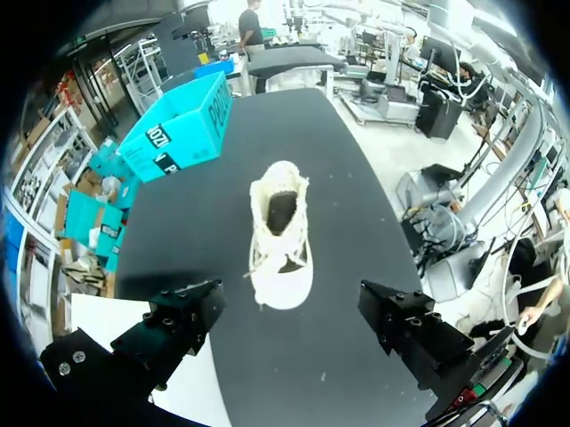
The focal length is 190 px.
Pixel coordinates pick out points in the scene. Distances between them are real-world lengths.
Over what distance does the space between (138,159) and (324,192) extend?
50.5 centimetres

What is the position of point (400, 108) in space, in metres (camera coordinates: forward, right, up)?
(1.498, 1.171, 1.184)

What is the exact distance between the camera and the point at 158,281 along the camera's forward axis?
30.0 centimetres

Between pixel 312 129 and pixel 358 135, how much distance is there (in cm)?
136.7

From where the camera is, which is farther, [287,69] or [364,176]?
[287,69]

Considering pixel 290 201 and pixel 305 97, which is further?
pixel 305 97

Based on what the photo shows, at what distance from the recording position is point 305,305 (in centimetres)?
27.3

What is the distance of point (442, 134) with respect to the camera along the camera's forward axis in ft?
5.023

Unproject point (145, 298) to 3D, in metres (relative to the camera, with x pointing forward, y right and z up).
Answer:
(0.280, -0.303, -0.166)

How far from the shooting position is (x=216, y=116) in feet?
1.478

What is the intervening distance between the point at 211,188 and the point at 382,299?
0.419m

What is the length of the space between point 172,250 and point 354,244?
1.188 ft

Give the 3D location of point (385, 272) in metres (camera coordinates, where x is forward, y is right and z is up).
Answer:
(0.288, 0.164, -0.093)

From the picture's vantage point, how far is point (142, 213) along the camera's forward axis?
1.283ft

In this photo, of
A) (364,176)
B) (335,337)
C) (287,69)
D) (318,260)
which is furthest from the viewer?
(287,69)

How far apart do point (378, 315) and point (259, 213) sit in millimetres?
210

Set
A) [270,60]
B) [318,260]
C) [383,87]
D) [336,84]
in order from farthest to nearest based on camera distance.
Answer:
[336,84], [383,87], [270,60], [318,260]

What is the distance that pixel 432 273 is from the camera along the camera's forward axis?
2.574ft

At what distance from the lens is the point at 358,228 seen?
334 mm

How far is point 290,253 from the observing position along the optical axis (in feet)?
0.805

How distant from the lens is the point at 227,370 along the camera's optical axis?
0.219 metres

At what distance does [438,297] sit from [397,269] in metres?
0.827

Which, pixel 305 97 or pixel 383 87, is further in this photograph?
pixel 383 87
